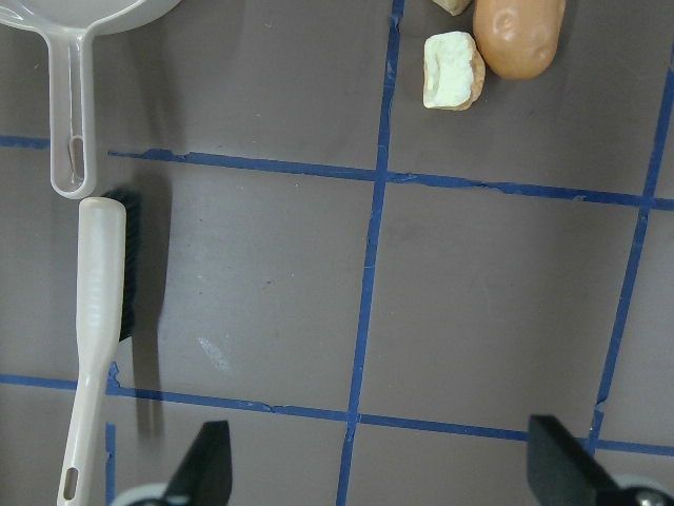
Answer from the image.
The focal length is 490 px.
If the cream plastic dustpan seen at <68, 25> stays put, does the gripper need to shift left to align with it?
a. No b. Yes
b.
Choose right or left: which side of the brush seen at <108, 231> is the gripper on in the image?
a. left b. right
b.
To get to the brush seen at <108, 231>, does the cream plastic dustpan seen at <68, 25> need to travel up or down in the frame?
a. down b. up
a.
